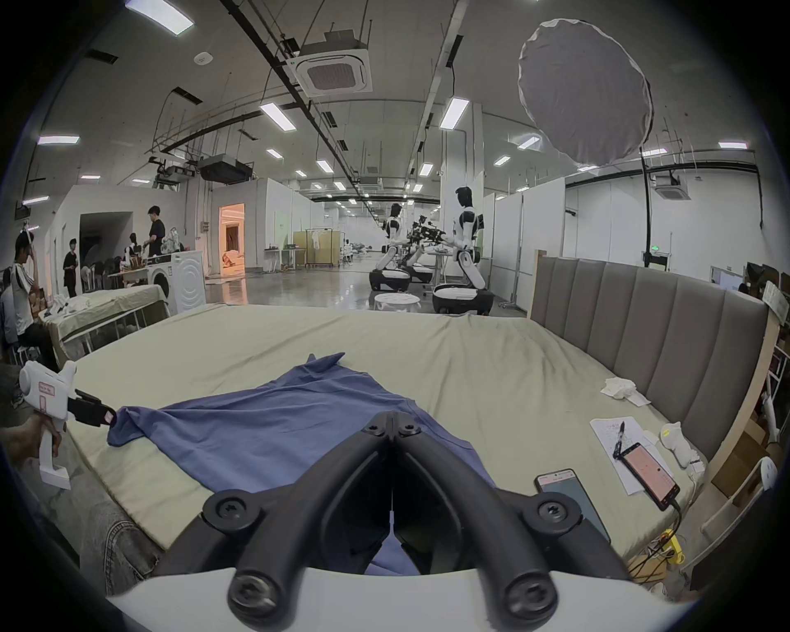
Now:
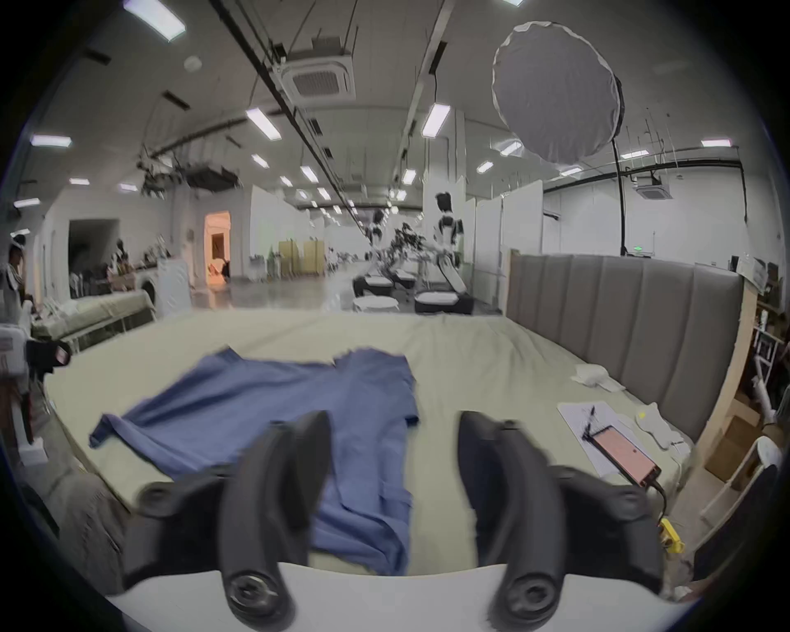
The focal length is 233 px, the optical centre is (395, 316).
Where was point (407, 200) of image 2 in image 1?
[423, 192]
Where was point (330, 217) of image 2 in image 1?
[345, 209]
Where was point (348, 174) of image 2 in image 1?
[363, 167]
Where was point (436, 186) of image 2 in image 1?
[454, 179]
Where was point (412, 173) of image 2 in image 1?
[429, 165]
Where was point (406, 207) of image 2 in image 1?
[423, 200]
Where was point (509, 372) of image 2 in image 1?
[541, 383]
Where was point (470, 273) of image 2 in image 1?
[489, 268]
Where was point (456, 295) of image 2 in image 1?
[475, 291]
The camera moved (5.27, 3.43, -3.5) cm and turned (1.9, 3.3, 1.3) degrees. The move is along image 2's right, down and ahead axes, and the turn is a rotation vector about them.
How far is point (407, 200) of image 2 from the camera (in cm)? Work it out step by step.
In image 1: (423, 192)
Lens distortion: too large to triangulate
Estimated depth ~ 786.5 cm
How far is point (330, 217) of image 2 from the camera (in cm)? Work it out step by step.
In image 1: (345, 209)
Lens distortion: too large to triangulate
Estimated depth ~ 783.7 cm
